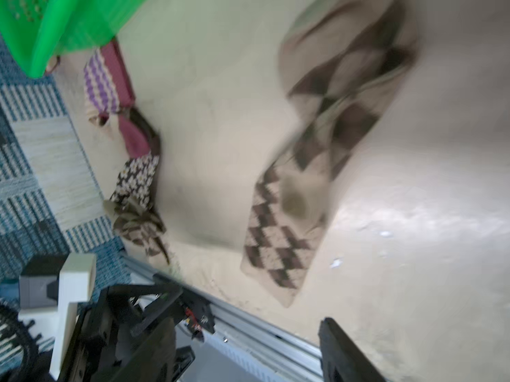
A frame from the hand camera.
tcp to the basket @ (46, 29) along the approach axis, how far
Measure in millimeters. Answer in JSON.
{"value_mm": 157}

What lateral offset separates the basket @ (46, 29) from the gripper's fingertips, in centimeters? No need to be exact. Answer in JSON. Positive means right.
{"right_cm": -16}

